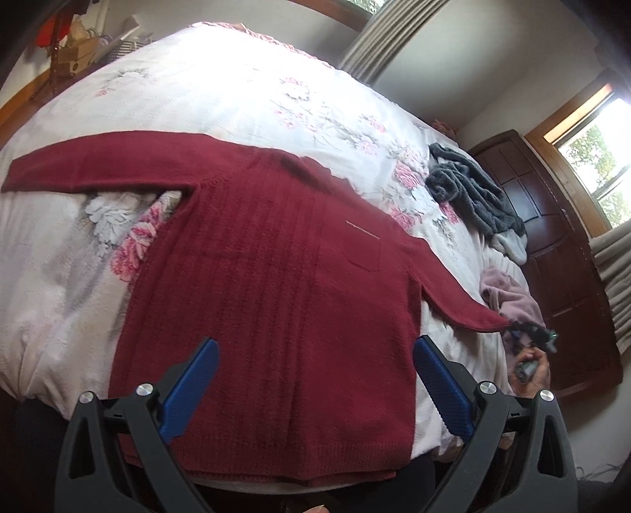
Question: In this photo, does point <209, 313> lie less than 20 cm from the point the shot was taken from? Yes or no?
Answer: no

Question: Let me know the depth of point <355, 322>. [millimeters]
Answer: 373 mm

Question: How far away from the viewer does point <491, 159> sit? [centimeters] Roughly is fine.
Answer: 123 cm

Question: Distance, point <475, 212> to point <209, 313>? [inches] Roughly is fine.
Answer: 39 in

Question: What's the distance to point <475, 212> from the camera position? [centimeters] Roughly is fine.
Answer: 81 cm

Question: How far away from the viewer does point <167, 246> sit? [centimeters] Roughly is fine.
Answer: 26 cm

